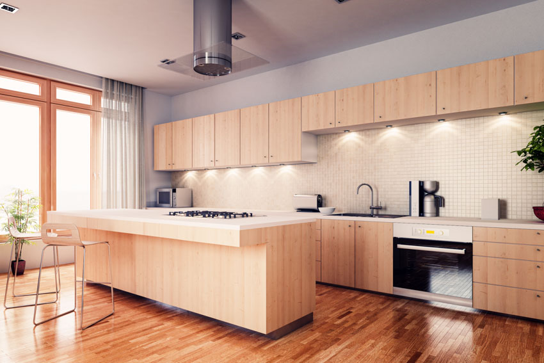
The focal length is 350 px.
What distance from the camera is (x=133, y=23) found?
362 centimetres

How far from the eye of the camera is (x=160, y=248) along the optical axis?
3137 mm

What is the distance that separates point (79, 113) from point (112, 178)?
112cm

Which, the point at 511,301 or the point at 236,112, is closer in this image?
the point at 511,301

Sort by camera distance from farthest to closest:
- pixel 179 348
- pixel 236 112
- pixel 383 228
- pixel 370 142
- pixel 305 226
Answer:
1. pixel 236 112
2. pixel 370 142
3. pixel 383 228
4. pixel 305 226
5. pixel 179 348

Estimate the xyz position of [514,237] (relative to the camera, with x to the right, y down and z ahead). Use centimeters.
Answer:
(198, 45, 283)

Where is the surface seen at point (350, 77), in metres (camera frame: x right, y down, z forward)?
(0.97, -1.30, 4.31)

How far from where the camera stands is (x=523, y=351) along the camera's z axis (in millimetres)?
2254

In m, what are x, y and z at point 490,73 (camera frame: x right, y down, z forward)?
(1.94, -0.95, 3.07)

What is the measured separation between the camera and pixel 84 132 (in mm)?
5465

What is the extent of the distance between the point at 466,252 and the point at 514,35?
2.09 metres

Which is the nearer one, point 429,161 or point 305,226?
point 305,226

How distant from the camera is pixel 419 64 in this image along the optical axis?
3.80m

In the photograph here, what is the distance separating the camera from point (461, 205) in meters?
3.53

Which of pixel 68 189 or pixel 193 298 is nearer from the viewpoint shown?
pixel 193 298

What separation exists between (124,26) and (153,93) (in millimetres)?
2598

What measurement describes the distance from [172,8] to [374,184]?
2.85 meters

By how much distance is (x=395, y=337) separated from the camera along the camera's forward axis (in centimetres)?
251

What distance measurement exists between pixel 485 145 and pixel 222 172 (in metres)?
3.71

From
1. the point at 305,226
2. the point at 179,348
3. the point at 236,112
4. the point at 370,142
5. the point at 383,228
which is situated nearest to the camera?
the point at 179,348

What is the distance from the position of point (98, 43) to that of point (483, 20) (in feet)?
13.8

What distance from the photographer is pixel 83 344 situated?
2.40m

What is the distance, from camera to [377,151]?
409cm
